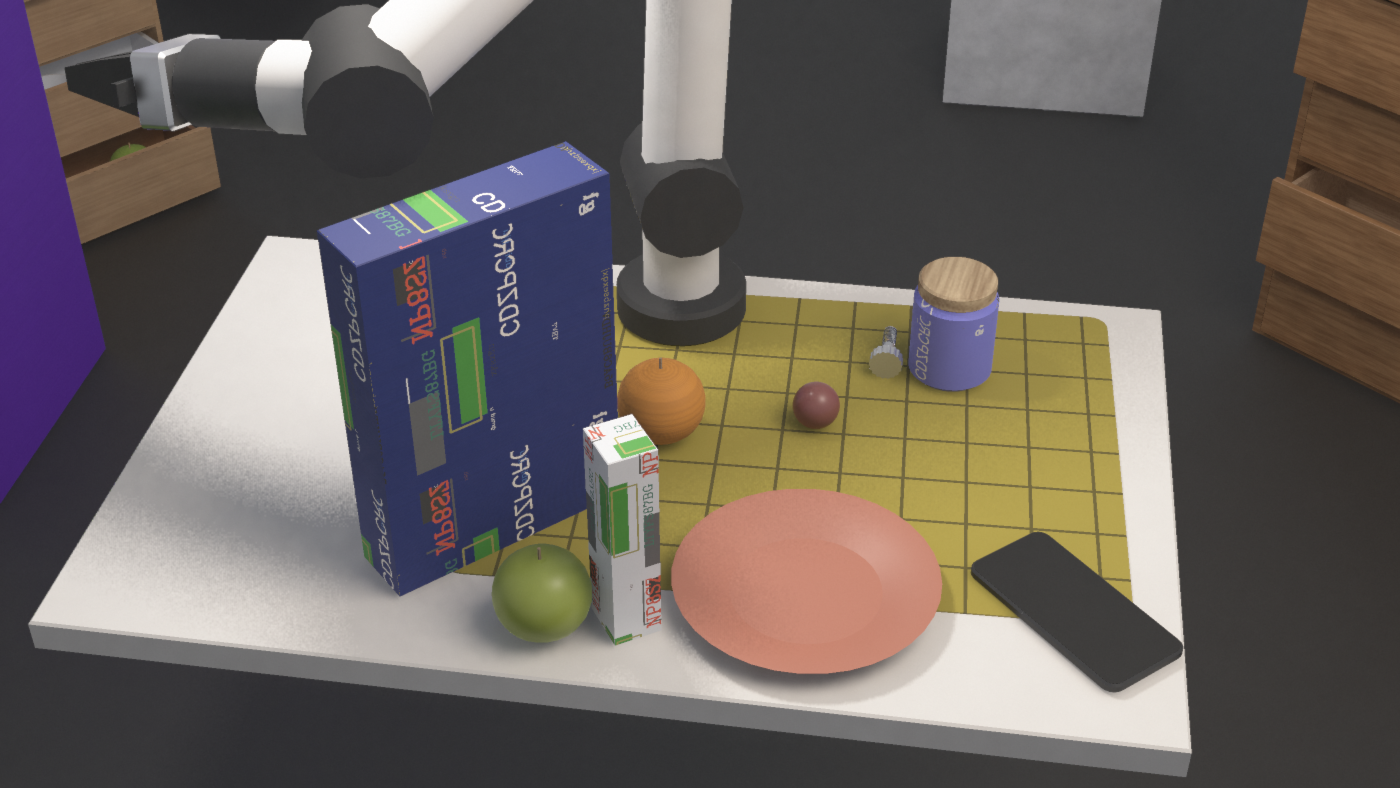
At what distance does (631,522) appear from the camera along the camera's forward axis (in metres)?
1.34

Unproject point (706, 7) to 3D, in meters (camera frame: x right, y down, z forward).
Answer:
(0.005, -0.310, 1.525)

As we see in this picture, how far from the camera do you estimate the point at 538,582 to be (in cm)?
136.3

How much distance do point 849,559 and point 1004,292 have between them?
160.9 cm

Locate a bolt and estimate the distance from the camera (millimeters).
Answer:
[886,356], 1644 millimeters

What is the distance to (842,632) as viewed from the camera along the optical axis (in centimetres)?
140.5

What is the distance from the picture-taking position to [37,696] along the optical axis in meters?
2.32

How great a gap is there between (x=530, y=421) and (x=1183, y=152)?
220.4 centimetres

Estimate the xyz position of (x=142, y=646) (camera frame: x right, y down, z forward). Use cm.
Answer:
(-41.6, 18.8, 141.9)

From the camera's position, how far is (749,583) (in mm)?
1447

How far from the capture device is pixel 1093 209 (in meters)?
3.20

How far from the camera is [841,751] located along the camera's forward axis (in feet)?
7.37

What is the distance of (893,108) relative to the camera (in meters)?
3.48

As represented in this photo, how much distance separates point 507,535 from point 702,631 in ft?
0.62

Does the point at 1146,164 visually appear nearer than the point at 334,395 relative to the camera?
No

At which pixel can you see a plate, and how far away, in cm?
(806, 581), 144.8 cm

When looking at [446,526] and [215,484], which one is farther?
[215,484]

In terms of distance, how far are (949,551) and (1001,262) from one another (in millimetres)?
1656

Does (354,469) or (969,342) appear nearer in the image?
(354,469)
